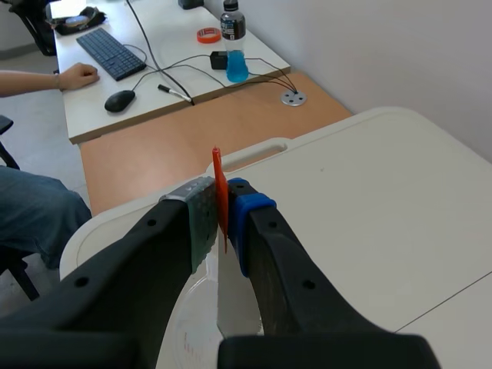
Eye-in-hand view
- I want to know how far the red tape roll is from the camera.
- 111.4 centimeters.
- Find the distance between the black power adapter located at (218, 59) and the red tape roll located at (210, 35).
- 23.2 centimeters.
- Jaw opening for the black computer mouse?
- 5.4 centimeters.
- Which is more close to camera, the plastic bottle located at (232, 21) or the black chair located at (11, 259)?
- The plastic bottle.
